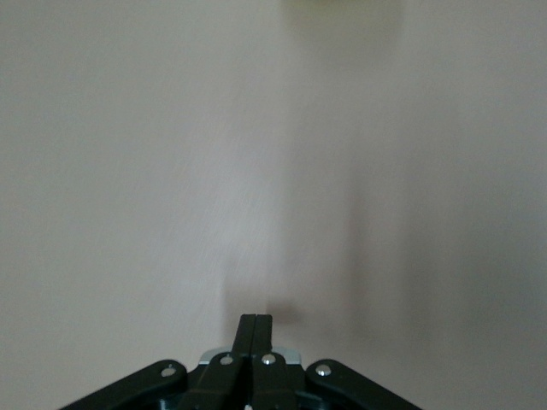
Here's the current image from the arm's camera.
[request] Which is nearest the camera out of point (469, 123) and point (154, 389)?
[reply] point (154, 389)
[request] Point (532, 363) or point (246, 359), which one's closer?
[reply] point (246, 359)
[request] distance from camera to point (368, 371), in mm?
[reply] 164
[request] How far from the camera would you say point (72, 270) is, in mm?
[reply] 181
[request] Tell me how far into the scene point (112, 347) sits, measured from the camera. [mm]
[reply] 177
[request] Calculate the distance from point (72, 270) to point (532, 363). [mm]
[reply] 239
